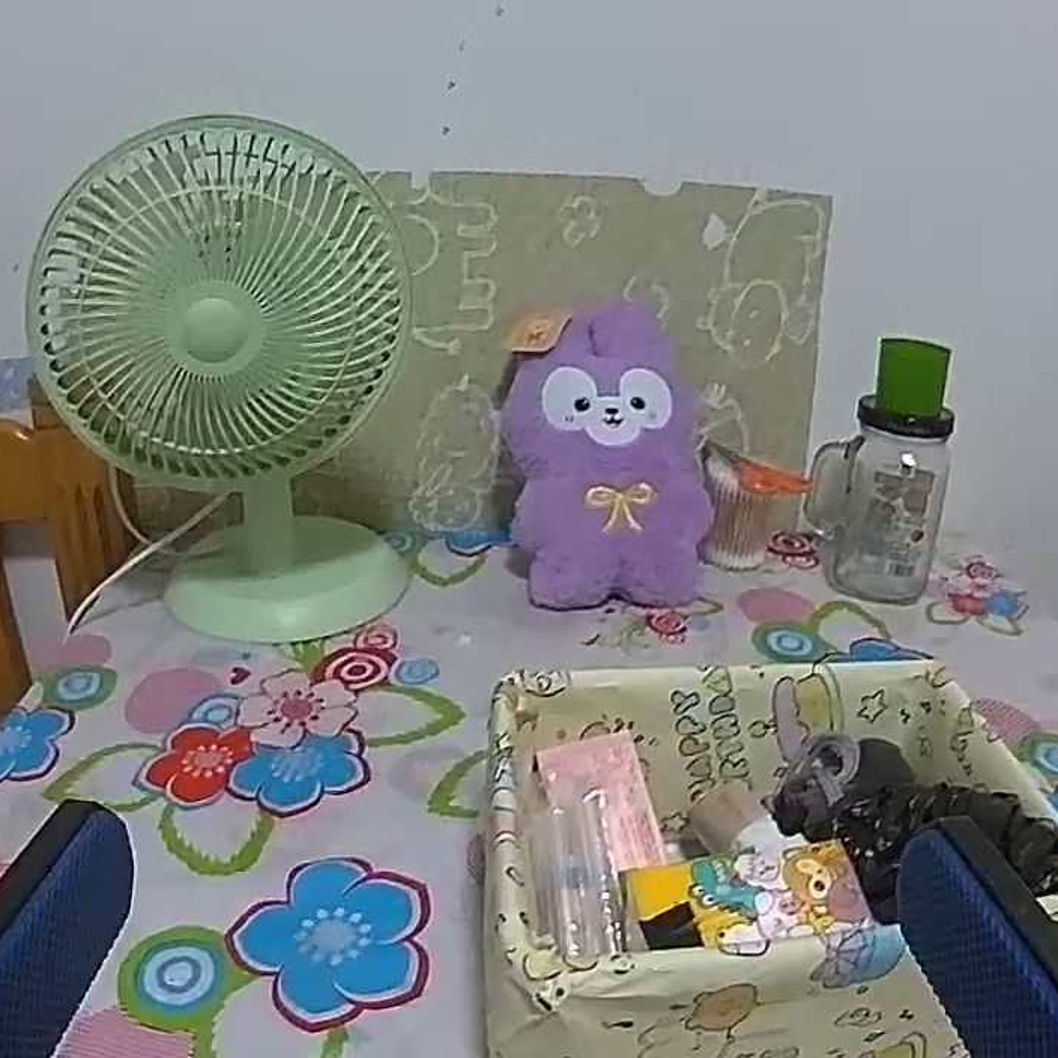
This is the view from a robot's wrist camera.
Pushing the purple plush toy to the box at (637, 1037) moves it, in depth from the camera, closer
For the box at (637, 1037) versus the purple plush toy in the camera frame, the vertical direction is down.
